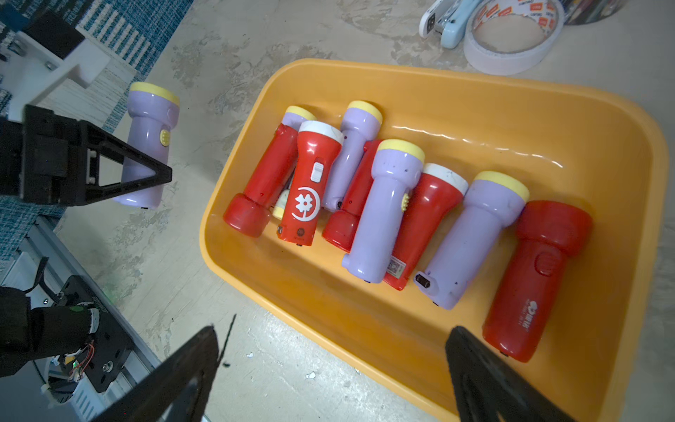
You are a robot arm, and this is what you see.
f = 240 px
The separation between the fingertips and the tape roll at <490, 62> measures 0.324 metres.
The gap from the gripper tips to the red flashlight at <320, 138> is around 0.184 metres.
The gap between the jaw tips and the yellow tray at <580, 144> is about 0.261 metres.
